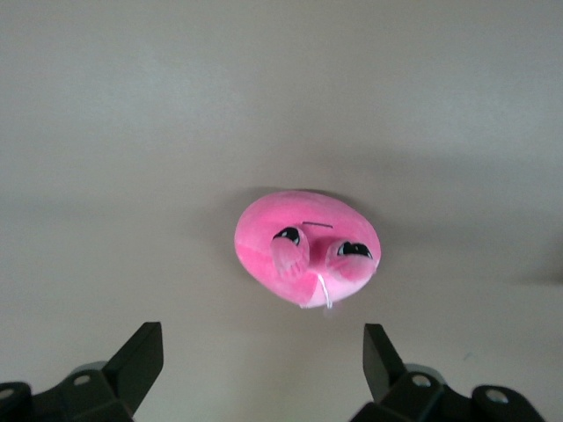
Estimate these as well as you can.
Input: Range to the spot at pixel x=208, y=49 (centimetres)? No need to be exact. Return JSON.
Output: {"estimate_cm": 46}
Input: Is the pink toy in front of the spot at pixel x=210, y=323, as seen from the camera? Return JSON.
Output: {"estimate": true}
